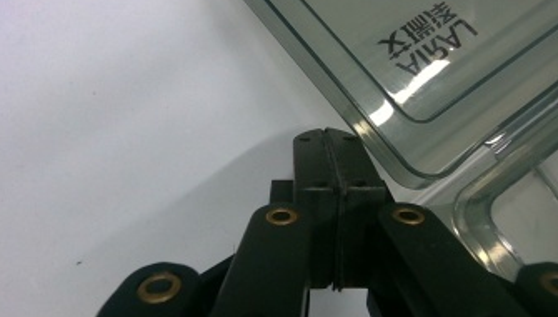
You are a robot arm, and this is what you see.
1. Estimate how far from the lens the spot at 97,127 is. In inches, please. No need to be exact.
Seen from the camera, the spot at 97,127 lies at a depth of 4 in.
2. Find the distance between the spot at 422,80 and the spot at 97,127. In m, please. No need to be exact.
distance from the spot at 422,80 to the spot at 97,127 is roughly 0.09 m
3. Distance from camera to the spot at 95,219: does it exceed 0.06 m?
yes
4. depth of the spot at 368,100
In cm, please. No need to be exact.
Relative to the camera, the spot at 368,100 sits at a depth of 10 cm.
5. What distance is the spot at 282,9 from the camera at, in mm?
The camera is separated from the spot at 282,9 by 104 mm.
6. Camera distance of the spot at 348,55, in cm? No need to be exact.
The spot at 348,55 is at a depth of 10 cm.
